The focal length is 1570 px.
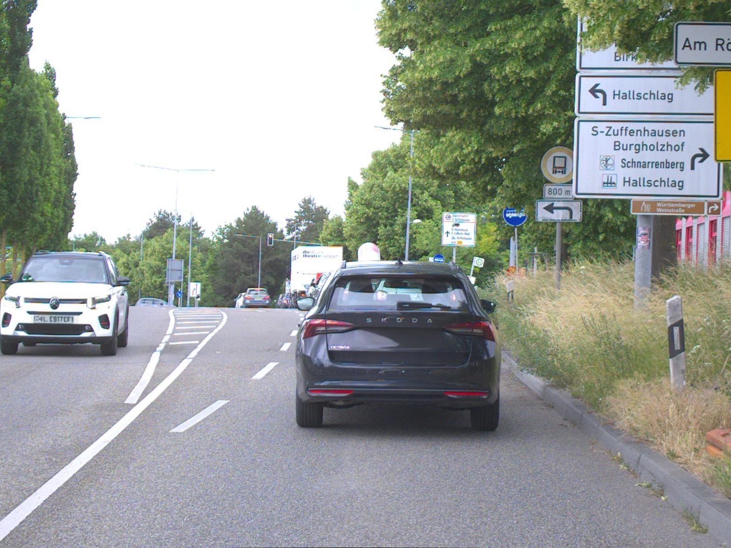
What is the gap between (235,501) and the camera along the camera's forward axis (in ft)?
31.6

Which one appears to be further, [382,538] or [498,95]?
[498,95]

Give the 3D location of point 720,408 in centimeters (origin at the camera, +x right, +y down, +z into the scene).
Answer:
(259, 98, 1147)

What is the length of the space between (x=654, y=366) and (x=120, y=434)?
501 centimetres

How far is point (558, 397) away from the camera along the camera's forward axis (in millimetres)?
16565

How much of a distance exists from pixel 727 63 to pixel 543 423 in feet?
16.5

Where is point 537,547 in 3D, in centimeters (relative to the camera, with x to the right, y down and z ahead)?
(91, 143, 827)

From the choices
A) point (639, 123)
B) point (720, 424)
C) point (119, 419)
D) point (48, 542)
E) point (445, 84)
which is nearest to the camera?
point (48, 542)

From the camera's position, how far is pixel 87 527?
343 inches

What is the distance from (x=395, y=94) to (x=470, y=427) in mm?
10931

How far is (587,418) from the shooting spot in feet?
47.0

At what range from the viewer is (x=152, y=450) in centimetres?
1202

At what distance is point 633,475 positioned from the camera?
11.2m

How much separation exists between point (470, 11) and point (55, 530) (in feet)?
67.8

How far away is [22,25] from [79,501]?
33.3 m

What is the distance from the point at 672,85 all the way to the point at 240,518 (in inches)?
545

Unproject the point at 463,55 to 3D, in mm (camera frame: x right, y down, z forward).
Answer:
(1526, -3375, 24279)

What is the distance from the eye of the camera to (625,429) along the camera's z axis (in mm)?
12758

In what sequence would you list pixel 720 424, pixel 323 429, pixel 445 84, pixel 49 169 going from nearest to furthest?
pixel 720 424 → pixel 323 429 → pixel 445 84 → pixel 49 169

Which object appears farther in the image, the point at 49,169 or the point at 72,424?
the point at 49,169

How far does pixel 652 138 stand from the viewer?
21.4 metres

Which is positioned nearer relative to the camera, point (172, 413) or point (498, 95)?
point (172, 413)

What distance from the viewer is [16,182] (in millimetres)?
41281
